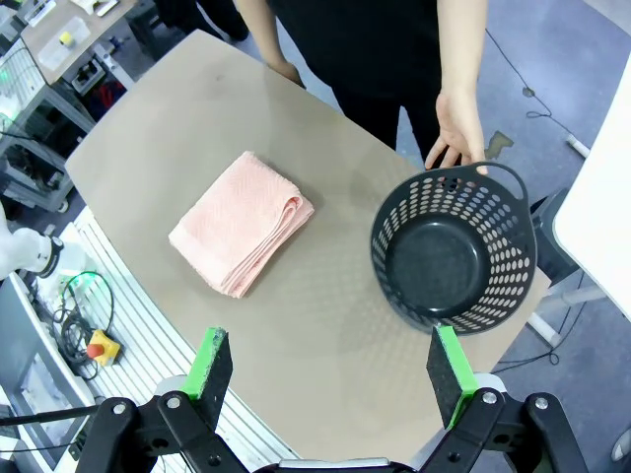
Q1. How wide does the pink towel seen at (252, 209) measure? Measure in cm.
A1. 24.6 centimeters

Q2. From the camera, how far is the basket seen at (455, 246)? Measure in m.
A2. 0.669 meters

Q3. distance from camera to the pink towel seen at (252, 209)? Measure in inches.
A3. 27.3 inches

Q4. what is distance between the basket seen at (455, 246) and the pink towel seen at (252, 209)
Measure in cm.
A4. 40.5 centimeters

